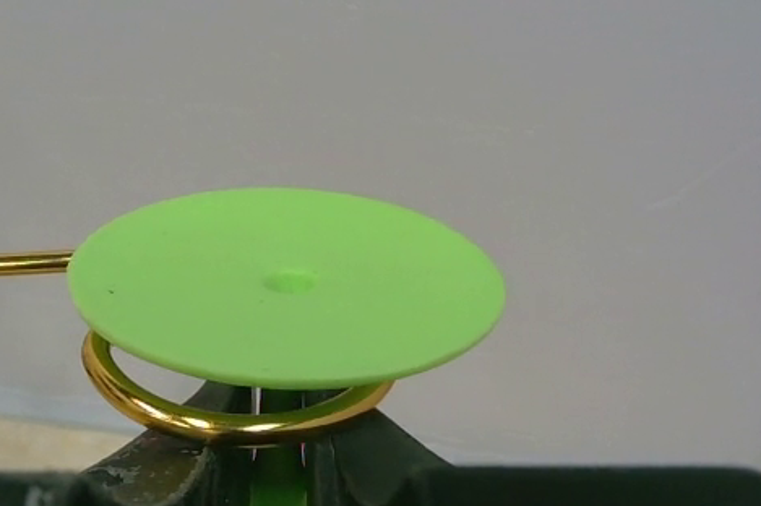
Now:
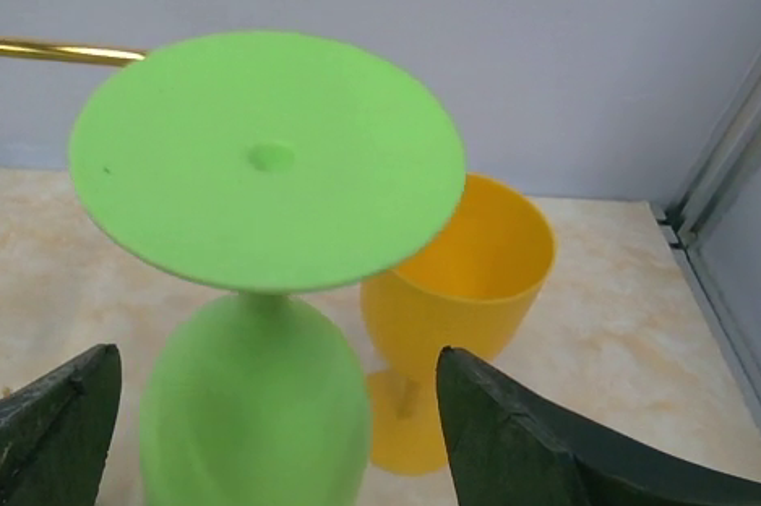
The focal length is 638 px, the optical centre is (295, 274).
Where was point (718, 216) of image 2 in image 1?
out of view
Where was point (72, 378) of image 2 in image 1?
on the gripper
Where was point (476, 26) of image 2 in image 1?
[643, 301]
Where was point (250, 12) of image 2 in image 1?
hidden
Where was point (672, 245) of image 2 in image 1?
out of view
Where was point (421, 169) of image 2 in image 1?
moved
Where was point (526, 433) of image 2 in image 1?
on the gripper
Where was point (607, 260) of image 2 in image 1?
out of view
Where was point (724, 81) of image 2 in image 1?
out of view
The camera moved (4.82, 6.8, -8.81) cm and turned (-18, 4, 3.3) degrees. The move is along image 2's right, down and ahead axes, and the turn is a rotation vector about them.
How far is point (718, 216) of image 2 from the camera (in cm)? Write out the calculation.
Match in image 1: out of view, so can't triangulate
Depth: about 54.4 cm
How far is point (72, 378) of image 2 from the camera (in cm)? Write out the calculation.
Match in image 1: it moves with the camera, so can't triangulate
Depth: about 12.0 cm
